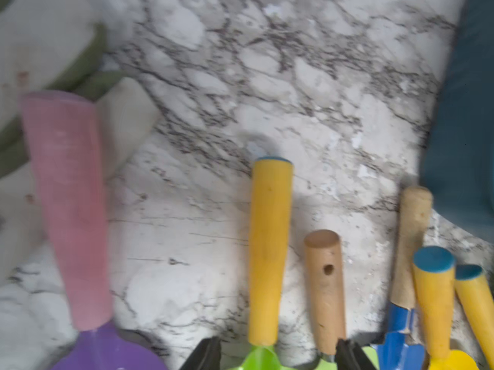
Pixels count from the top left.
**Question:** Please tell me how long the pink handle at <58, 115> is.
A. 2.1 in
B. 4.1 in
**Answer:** B

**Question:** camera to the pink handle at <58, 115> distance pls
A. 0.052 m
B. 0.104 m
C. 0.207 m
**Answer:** B

